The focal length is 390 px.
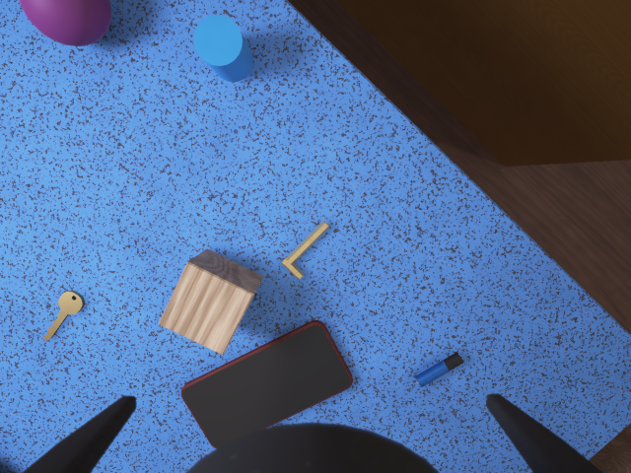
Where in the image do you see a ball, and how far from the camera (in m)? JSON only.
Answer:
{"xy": [69, 19], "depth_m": 0.265}

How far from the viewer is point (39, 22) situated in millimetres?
266

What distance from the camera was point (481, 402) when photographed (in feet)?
1.173

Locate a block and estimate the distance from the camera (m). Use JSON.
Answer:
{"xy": [210, 300], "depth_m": 0.288}

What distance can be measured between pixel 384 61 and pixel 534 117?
0.448 metres

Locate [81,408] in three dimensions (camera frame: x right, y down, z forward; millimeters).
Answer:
(-215, 158, 359)

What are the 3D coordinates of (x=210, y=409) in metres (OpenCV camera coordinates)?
(-0.094, 0.155, 0.350)

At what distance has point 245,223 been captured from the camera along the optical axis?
1.093ft

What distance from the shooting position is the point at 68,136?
0.323 meters

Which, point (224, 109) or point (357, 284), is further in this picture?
point (357, 284)

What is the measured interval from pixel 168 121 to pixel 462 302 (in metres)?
0.293

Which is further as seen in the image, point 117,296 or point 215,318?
point 117,296

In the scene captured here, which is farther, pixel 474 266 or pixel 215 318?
pixel 474 266

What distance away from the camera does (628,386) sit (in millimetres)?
355

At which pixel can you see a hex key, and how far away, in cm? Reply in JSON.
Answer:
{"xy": [303, 249], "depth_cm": 33.0}

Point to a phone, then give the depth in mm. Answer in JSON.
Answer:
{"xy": [267, 384], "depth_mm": 347}

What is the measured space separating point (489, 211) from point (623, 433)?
412 mm

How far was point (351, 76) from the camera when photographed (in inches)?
12.41

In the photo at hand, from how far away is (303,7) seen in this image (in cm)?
104.8

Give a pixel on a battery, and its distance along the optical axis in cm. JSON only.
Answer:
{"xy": [439, 370], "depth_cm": 34.2}

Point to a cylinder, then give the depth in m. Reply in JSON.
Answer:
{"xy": [223, 47], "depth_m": 0.269}

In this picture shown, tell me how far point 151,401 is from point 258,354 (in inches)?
4.44

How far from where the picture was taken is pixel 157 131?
12.68 inches
